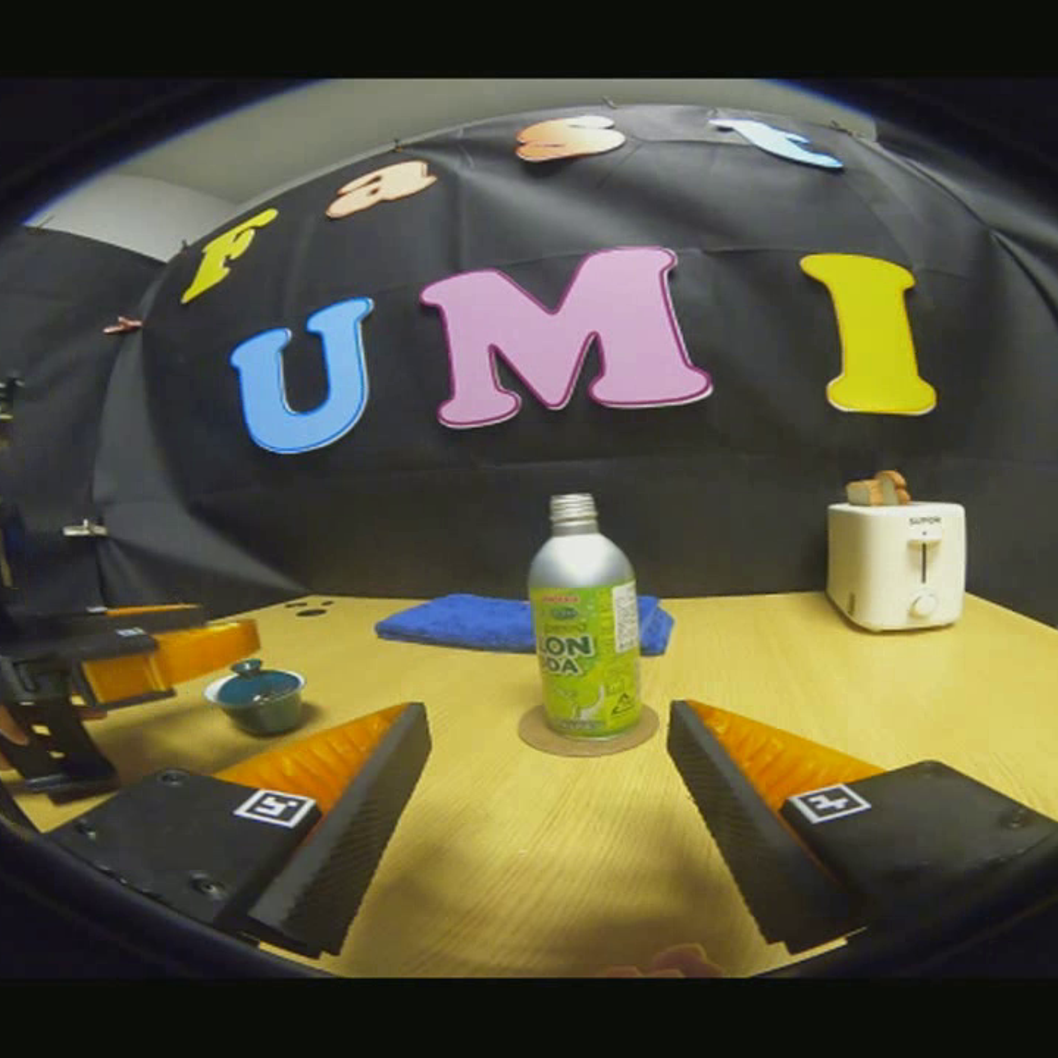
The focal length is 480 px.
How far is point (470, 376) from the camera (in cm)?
62.1
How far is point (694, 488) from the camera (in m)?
0.584
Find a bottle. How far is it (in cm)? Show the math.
Position in the image: (584, 607)
Opposite edges: (533, 622), (637, 610)
Size in pixels = √((637 − 533)² + (622 − 610)²) = 105 px
Real size ≈ 6.1 cm
Distance = focal length × real size ÷ size in pixels = 480 × 6.1 ÷ 105 = 27.9 cm
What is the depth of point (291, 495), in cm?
76.9
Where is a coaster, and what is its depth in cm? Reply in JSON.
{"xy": [565, 747], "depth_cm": 28.4}
